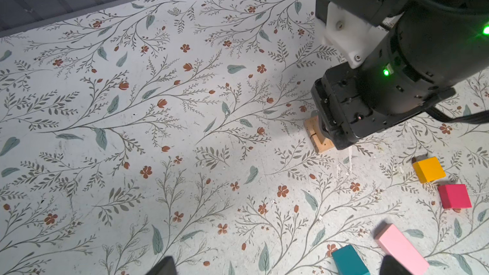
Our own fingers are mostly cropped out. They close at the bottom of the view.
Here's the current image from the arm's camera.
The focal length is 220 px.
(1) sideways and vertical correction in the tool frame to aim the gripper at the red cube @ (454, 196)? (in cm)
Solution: 24.7 cm right / 10.6 cm down
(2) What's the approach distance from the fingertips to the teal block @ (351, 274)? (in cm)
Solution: 10.2 cm
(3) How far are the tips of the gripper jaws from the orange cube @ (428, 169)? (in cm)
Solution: 30.7 cm
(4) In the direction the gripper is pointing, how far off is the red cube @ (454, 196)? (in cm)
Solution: 17.4 cm
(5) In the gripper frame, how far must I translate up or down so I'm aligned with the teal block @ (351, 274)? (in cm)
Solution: 15.4 cm down
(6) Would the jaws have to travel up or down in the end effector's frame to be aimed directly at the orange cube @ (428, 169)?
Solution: down
